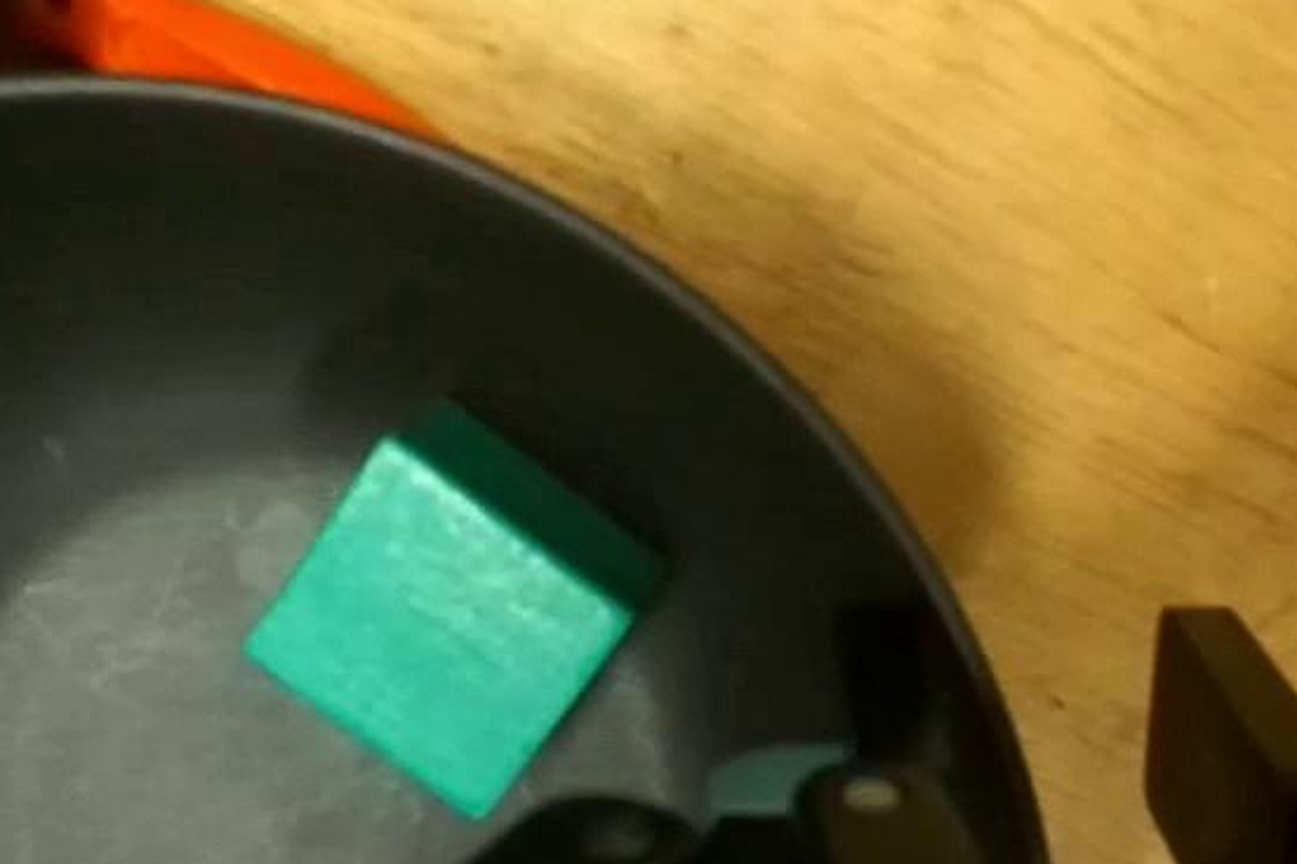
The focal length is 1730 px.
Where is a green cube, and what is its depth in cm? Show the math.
Location: (441, 629)
Opposite edges: (358, 737), (550, 473)
Apparent size = sqrt((550 - 358)**2 + (737 - 473)**2) = 326 px
Real size ~ 3.9 cm
Depth = focal length * real size / apparent size = 1730 * 3.9 / 326 = 20.7 cm
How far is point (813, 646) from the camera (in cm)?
18.2
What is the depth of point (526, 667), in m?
0.197
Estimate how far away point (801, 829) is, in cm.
12.3
